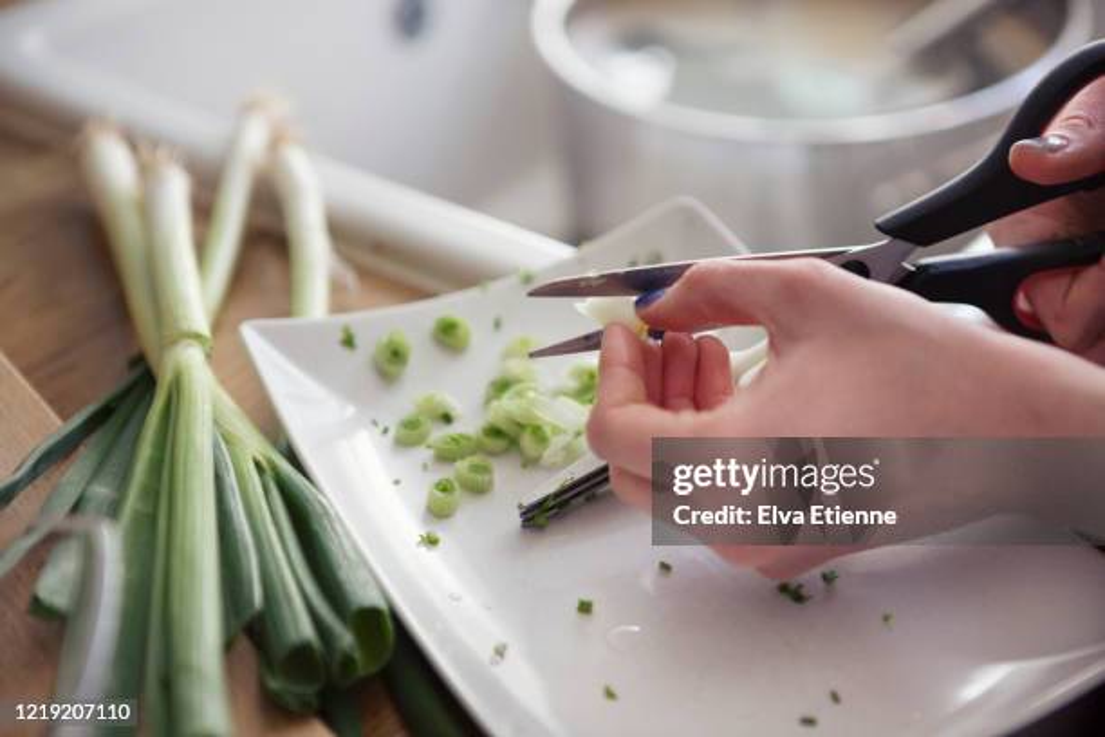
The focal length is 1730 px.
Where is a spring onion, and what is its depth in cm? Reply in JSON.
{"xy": [235, 197], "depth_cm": 59.6}
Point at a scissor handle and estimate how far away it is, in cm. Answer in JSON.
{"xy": [995, 170], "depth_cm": 46.0}
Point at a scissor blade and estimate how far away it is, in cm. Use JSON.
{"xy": [663, 275], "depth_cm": 45.0}
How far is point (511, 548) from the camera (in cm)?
45.8
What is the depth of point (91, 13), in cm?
74.4
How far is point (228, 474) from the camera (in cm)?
45.3
